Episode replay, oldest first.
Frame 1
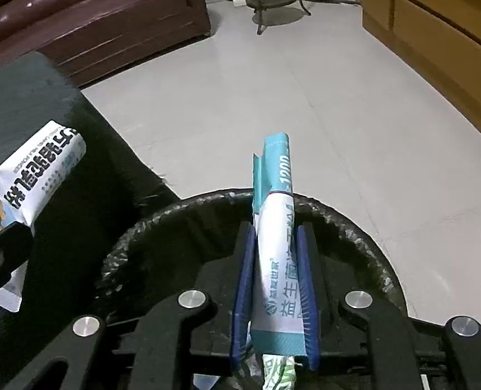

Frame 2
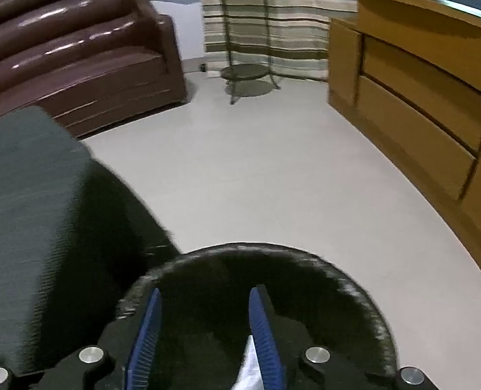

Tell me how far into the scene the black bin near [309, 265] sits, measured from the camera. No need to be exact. 0.27 meters
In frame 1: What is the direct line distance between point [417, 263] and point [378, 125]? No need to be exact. 0.47 meters
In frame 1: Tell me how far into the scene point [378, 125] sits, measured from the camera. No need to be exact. 0.97 meters
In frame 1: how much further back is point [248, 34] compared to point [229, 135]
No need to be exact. 0.46 meters
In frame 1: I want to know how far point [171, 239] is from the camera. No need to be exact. 0.28 meters
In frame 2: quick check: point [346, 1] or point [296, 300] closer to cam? point [296, 300]
